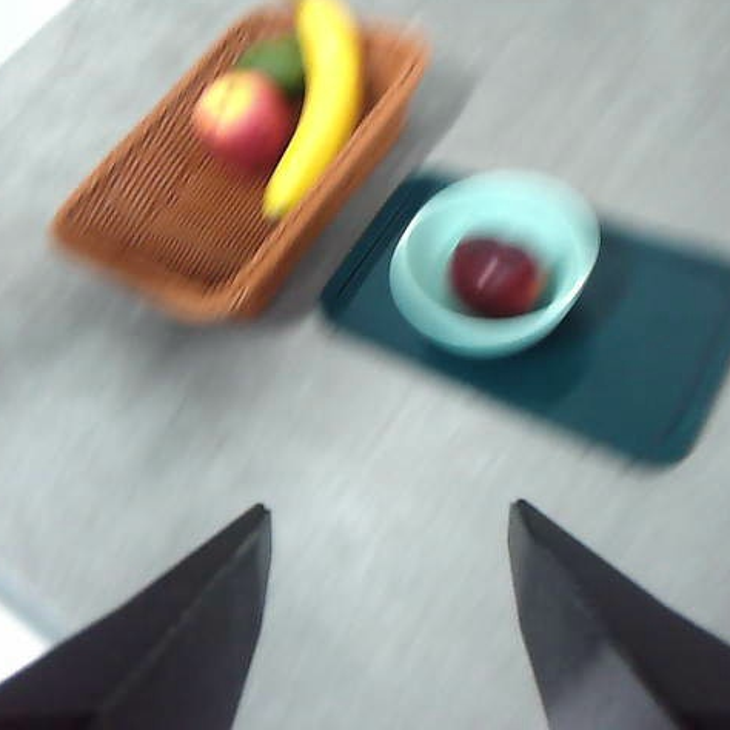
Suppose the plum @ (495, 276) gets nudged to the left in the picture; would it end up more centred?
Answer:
Yes
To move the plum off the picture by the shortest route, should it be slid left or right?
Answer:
Right
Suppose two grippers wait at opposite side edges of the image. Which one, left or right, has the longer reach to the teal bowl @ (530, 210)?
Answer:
Left
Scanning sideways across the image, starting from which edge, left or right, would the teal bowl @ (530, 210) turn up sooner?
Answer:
Right
